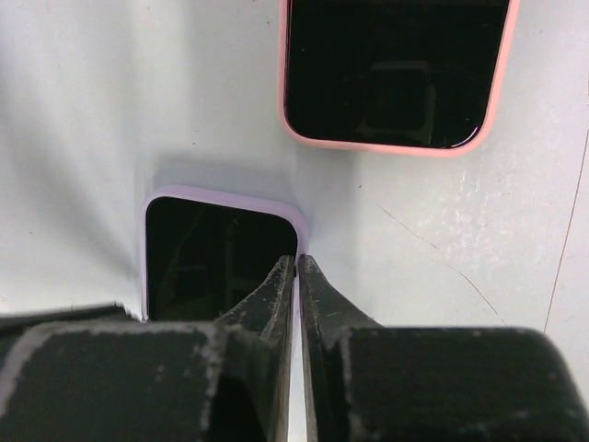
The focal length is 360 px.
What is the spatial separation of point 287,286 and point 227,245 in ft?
0.21

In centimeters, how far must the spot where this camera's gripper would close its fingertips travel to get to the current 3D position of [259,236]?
1.9

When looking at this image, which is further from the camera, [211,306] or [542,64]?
[211,306]

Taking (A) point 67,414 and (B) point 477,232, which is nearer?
(A) point 67,414

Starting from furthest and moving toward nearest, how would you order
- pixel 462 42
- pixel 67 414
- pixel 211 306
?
pixel 211 306
pixel 462 42
pixel 67 414

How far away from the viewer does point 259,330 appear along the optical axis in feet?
0.24

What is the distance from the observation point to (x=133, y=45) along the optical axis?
0.16 m

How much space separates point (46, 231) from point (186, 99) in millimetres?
113

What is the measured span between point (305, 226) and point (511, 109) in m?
0.09

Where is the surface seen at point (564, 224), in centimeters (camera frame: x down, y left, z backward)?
(0.3, -10.6, -13.8)

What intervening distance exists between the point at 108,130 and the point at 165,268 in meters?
0.07

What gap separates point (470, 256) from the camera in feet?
0.49

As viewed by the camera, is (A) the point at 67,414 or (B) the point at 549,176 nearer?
(A) the point at 67,414

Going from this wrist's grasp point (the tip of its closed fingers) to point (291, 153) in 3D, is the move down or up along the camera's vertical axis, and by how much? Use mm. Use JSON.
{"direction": "up", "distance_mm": 44}

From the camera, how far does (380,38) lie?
0.407ft

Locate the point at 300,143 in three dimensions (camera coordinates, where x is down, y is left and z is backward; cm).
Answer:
(-3.1, -0.2, -15.2)

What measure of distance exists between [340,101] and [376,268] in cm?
7.4

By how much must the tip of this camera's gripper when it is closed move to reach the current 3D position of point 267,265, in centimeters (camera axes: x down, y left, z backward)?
(0.5, 1.1, -1.3)

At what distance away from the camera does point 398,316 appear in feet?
0.54

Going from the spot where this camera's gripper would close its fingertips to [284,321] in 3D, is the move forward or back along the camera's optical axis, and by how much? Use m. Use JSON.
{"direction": "back", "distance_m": 0.069}

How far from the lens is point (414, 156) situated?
0.469 ft

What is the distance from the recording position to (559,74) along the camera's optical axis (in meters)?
0.12

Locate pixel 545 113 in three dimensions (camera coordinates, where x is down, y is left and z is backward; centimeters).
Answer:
(-3.7, -9.1, -12.9)

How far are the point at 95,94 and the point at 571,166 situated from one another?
0.666ft

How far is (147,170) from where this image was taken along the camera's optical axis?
172mm

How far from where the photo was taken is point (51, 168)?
0.602 ft

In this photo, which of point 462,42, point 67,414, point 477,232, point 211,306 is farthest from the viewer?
point 211,306
